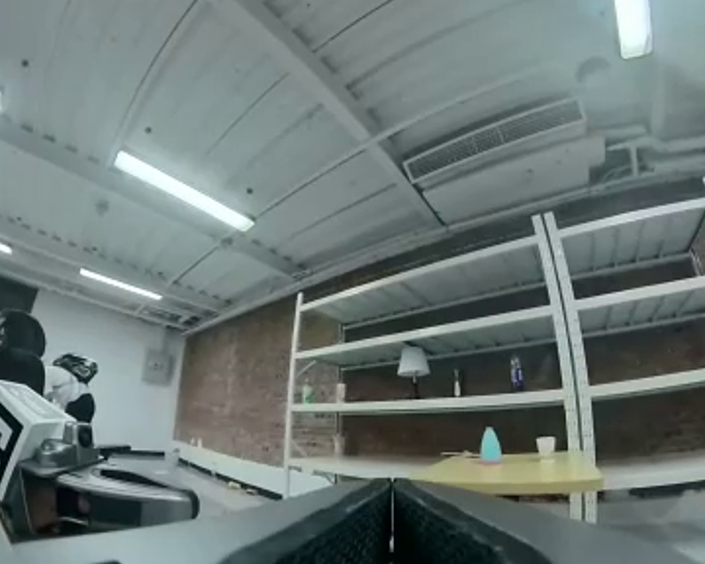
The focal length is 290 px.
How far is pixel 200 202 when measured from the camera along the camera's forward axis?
226.0 cm

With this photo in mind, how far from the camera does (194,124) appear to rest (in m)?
2.083

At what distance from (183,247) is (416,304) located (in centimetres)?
302.3

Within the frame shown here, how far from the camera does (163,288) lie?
4.344 metres

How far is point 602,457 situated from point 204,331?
596.1 cm

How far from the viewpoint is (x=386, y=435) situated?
2237mm

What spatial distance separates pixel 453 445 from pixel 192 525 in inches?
88.59

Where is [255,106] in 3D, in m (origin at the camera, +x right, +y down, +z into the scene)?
(-0.692, -1.235, 1.979)

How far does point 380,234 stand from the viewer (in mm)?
3276

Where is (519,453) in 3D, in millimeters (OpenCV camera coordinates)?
(1091, 1110, 1542)

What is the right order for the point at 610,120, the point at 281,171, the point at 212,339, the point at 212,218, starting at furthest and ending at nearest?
the point at 212,339 → the point at 212,218 → the point at 281,171 → the point at 610,120

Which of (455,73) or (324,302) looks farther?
(324,302)

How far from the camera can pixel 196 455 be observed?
404.2 cm

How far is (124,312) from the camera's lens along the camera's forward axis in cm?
490.6

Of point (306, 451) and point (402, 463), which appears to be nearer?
point (402, 463)

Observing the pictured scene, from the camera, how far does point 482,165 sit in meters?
1.974

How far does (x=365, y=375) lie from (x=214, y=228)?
222.3 cm

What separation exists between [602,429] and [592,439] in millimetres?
672

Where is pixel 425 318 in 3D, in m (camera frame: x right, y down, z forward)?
(0.617, 0.299, 2.433)

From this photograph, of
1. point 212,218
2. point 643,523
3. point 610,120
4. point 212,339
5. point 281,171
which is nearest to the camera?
point 643,523

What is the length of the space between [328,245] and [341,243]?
0.554 ft

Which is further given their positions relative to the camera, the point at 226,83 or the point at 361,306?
the point at 361,306

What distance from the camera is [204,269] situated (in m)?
4.140
